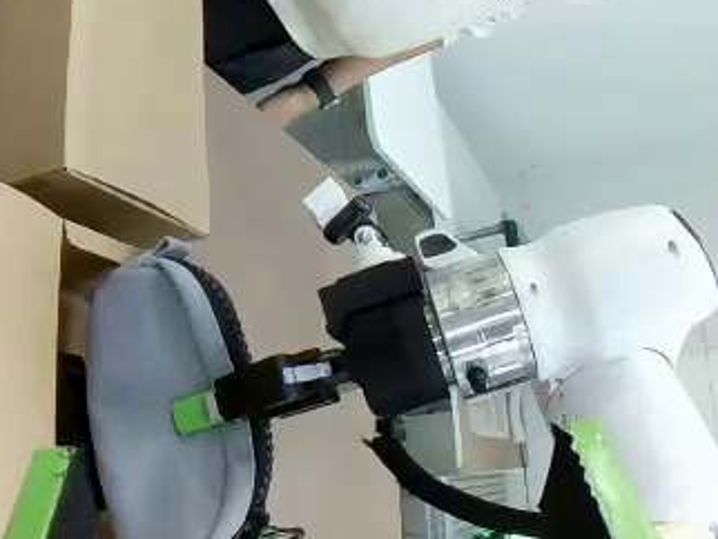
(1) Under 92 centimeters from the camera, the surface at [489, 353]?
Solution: Yes.
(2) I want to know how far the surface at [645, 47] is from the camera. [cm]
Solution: The depth is 325.1 centimeters.
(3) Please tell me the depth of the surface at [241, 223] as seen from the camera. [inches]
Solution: About 35.3 inches from the camera.
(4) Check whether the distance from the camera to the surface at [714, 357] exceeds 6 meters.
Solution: No.
